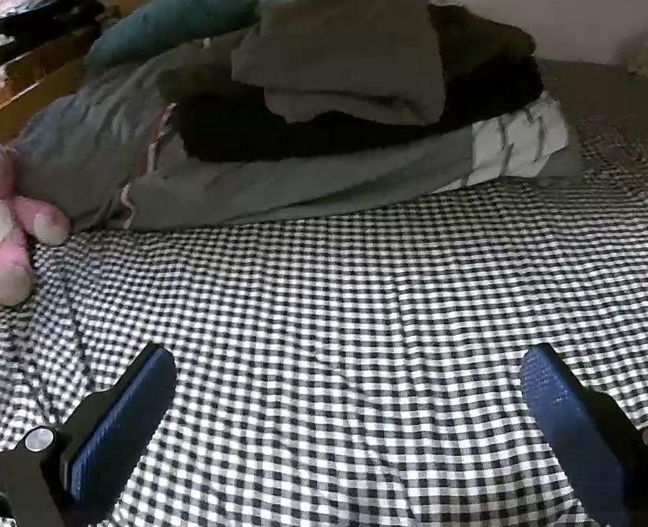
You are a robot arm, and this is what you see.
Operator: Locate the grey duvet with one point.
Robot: x=300, y=183
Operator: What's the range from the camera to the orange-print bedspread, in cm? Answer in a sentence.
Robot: This photo doesn't show any orange-print bedspread.
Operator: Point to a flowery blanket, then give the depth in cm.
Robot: The camera can't see the flowery blanket from here.
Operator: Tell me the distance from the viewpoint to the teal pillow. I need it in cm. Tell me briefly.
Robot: Estimated at 101.6 cm.
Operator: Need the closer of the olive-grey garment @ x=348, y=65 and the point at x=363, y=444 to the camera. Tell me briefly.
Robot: The point at x=363, y=444.
